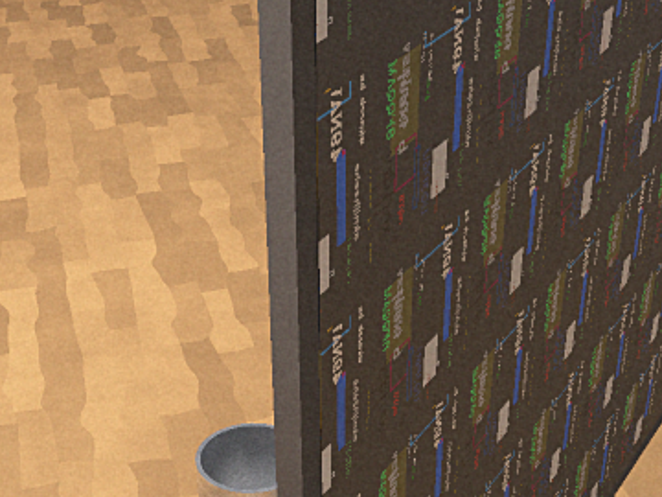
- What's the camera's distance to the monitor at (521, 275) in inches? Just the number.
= 16.4
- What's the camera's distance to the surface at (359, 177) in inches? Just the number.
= 11.6
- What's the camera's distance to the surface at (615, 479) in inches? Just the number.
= 24.6
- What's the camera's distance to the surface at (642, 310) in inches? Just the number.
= 22.8
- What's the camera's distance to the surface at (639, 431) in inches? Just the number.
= 25.3
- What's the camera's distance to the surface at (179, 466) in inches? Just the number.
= 33.4
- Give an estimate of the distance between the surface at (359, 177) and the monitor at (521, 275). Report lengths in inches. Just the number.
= 5.4
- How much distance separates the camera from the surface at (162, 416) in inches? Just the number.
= 35.4
